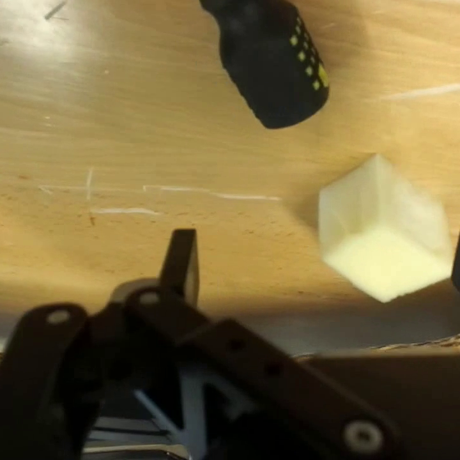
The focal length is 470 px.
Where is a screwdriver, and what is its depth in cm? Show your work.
Position in the image: (274, 64)
Endpoints: (226, 72), (309, 33)
Size in pixels = √((309 − 226)² + (72 − 33)²) = 92 px
Physical size ≈ 3.1 cm
Depth = focal length × physical size / size in pixels = 470 × 3.1 / 92 = 15.8 cm
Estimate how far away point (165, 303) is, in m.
0.109
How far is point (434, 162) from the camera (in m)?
0.223
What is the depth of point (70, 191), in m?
0.264
